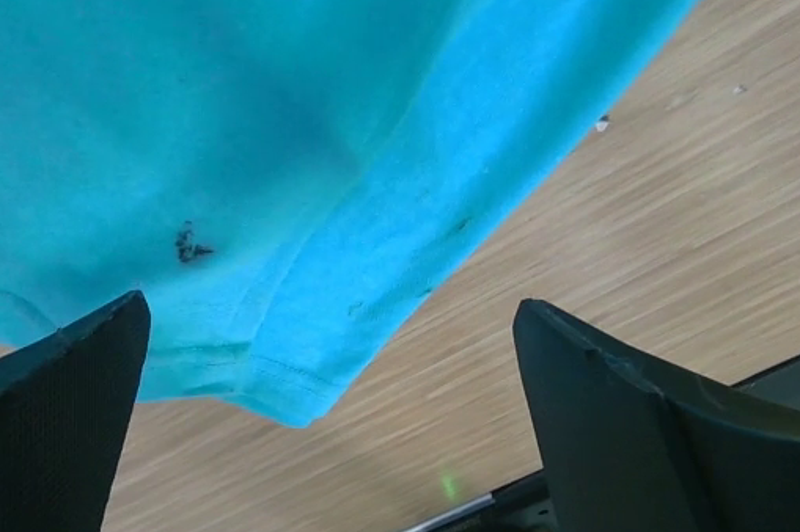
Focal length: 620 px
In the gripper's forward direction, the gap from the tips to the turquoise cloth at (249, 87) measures 2 inches.
